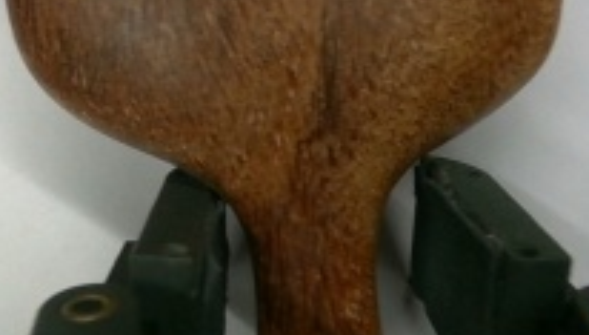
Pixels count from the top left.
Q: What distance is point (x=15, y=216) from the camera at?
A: about 111mm
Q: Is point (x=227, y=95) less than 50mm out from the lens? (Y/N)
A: N
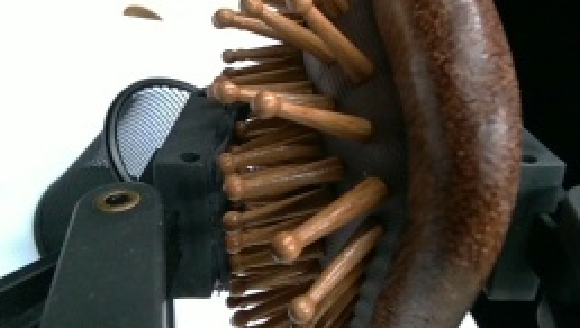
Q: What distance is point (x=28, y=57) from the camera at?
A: about 326mm
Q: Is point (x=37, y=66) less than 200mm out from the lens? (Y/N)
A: N
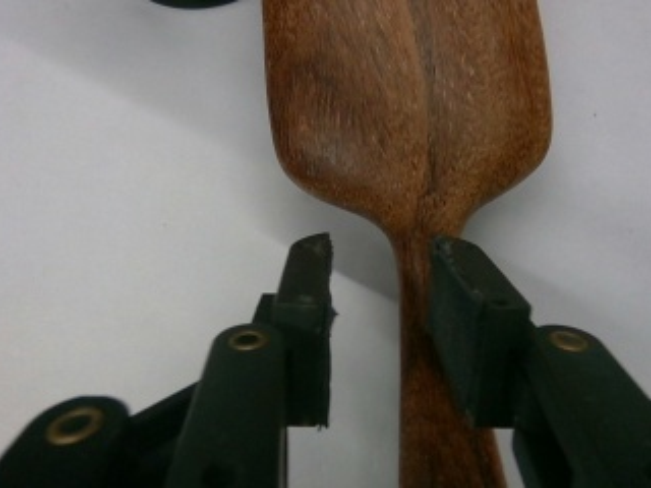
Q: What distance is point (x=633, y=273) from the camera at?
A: about 139mm
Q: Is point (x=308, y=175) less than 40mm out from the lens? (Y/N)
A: N
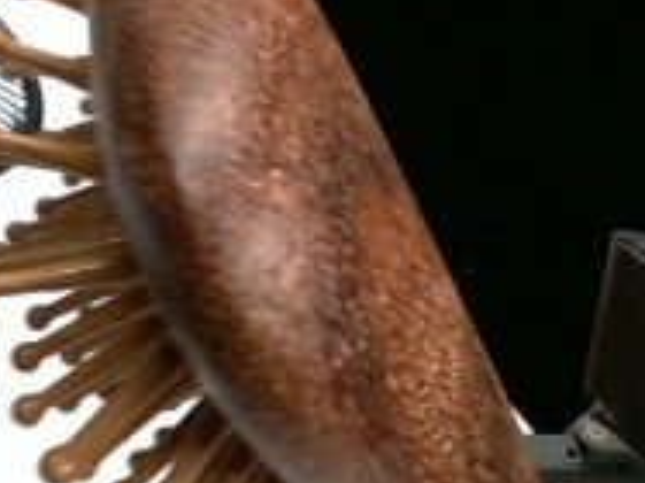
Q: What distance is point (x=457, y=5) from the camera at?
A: about 1190mm
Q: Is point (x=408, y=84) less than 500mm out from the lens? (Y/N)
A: N
